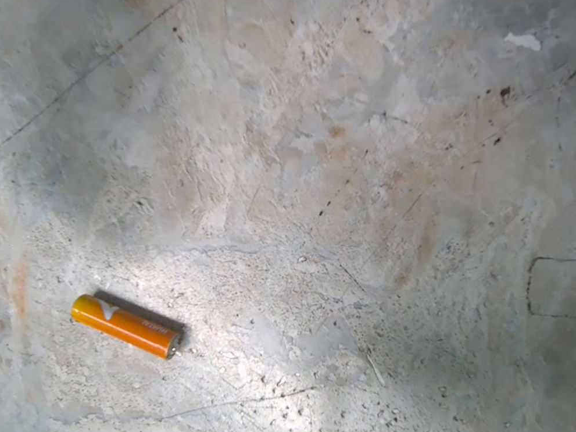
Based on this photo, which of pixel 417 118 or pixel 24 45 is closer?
pixel 417 118

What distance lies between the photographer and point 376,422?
0.14 meters

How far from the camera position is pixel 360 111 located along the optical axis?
0.14 meters

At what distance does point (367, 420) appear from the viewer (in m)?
0.14

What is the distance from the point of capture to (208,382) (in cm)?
15.1

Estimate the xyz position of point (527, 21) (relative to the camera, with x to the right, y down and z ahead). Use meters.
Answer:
(0.079, -0.059, 0.132)

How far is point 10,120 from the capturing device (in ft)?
0.56

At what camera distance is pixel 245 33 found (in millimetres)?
151

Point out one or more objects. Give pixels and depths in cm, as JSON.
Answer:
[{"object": "grey marbled desk", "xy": [389, 152], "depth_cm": 14.0}]

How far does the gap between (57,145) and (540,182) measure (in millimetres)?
182

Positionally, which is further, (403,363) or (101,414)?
(101,414)

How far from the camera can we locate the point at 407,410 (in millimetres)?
136

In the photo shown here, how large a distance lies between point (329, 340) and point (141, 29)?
5.20 inches

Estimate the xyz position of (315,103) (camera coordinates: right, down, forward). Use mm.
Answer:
(10, -37, 145)

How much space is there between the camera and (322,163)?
144 millimetres

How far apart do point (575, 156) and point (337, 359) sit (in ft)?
0.34

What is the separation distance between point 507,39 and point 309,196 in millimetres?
81

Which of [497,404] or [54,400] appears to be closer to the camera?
[497,404]
